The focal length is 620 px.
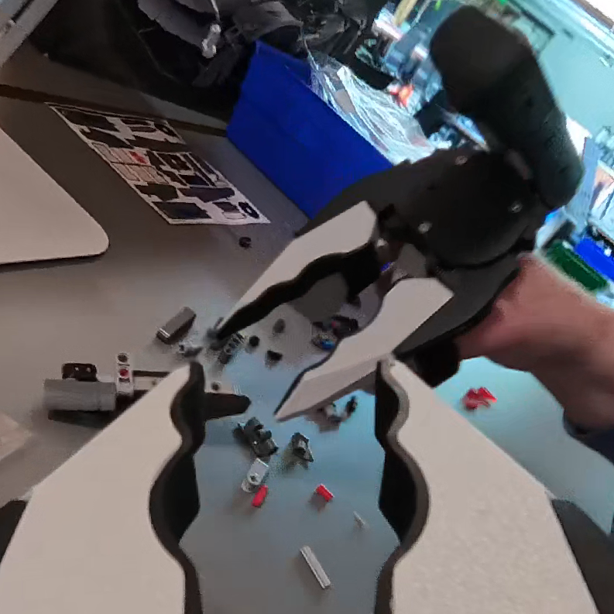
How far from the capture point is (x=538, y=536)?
81mm

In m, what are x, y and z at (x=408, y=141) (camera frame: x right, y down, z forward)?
(0.109, -0.169, 0.741)

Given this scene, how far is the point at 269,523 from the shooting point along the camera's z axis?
0.303 meters

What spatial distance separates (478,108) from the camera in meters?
0.258

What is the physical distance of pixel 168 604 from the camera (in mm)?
70

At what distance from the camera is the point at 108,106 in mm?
635

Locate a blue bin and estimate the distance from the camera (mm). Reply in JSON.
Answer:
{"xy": [293, 132], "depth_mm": 716}

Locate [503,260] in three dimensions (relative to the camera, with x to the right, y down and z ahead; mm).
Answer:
(91, -17, 303)

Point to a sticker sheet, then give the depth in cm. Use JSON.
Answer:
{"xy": [161, 174], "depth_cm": 58.2}

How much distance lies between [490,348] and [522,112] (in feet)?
0.411

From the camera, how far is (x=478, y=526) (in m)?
0.083

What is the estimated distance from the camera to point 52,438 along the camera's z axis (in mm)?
270

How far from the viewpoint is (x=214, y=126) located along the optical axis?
0.787 meters
